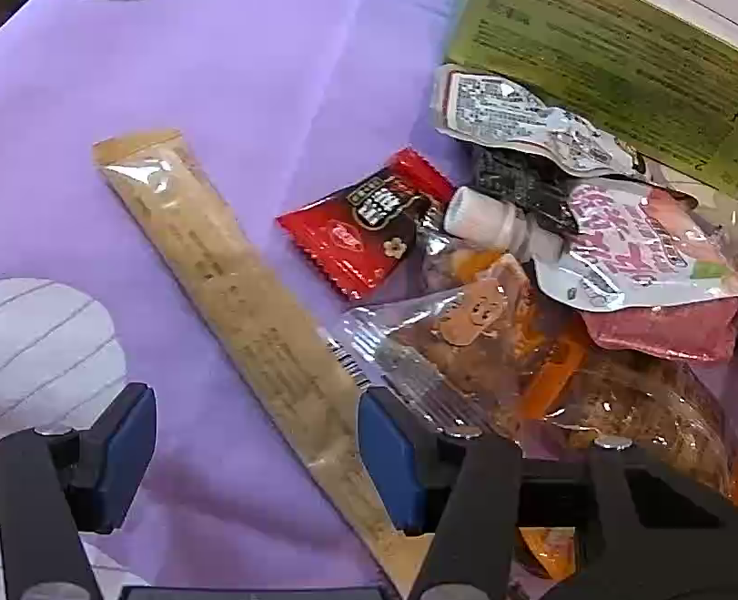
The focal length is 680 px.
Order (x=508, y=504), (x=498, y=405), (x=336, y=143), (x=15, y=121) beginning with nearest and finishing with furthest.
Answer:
(x=508, y=504)
(x=498, y=405)
(x=15, y=121)
(x=336, y=143)

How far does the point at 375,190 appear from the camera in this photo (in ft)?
0.712

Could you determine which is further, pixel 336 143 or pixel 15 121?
pixel 336 143

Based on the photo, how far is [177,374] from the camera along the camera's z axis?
0.177 m

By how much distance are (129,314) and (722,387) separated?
0.677 ft

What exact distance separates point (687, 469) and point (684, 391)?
0.024 meters

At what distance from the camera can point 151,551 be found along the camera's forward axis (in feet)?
0.496

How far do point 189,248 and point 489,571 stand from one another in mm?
149

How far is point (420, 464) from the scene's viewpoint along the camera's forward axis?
0.337 ft

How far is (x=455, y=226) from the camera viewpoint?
0.199 m

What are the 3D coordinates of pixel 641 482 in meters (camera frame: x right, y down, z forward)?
(0.040, 0.027, 0.092)

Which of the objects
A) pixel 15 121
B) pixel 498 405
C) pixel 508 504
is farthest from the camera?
pixel 15 121

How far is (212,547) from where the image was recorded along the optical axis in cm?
15.6

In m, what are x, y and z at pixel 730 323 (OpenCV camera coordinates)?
(0.115, 0.009, 0.194)

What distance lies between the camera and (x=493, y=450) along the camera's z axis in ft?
0.328

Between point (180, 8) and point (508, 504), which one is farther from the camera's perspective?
point (180, 8)

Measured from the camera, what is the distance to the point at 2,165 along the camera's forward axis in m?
0.195

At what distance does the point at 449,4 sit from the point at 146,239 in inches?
8.02

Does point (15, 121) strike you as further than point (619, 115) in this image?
No

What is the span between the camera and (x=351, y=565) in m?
0.164

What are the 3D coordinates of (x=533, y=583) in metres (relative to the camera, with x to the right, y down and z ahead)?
(0.045, 0.074, 0.166)

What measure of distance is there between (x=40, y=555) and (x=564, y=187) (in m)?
0.195

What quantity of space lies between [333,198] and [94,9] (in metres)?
0.135
